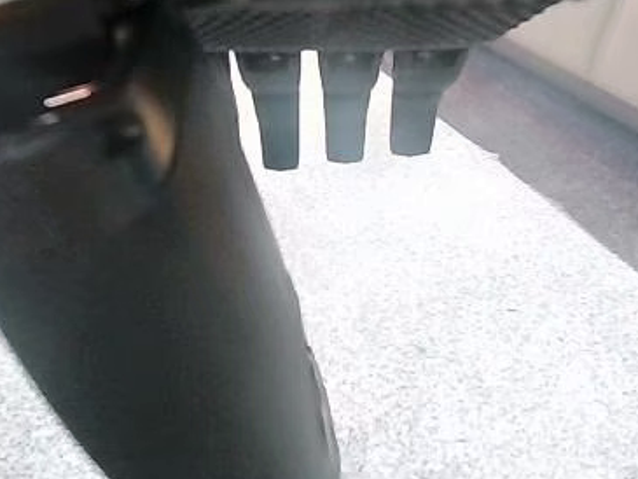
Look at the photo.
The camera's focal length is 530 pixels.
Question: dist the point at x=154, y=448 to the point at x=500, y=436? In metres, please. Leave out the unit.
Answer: 0.398

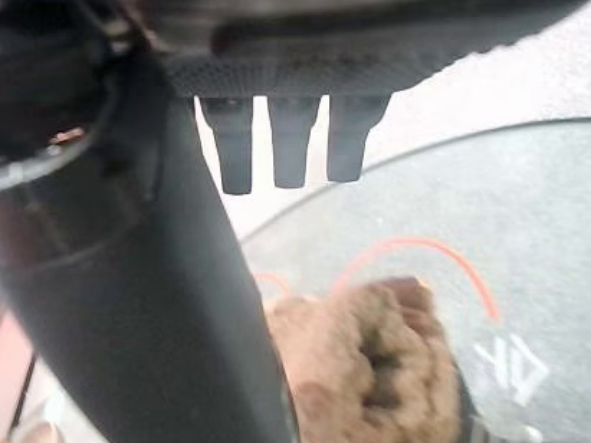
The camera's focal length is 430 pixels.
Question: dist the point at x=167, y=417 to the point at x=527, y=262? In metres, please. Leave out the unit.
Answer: 0.163

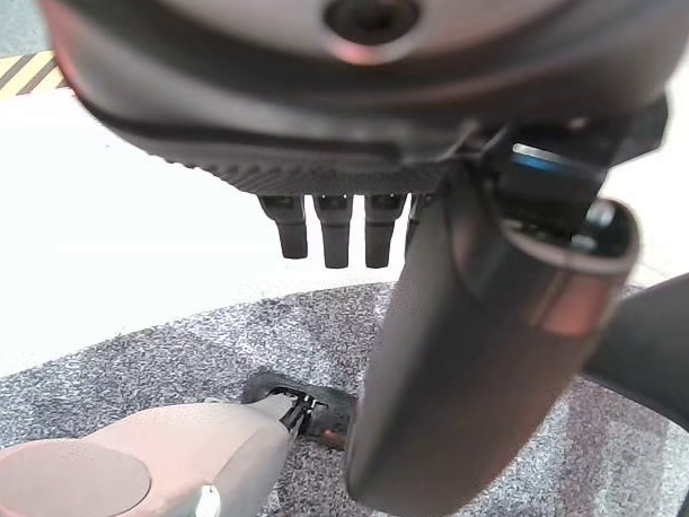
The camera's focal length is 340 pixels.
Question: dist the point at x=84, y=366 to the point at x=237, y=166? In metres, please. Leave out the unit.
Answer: 0.485

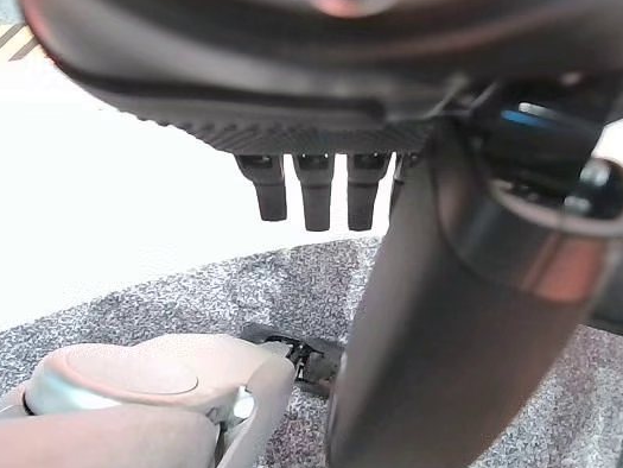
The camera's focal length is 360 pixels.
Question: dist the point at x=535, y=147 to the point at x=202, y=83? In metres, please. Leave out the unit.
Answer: 0.053

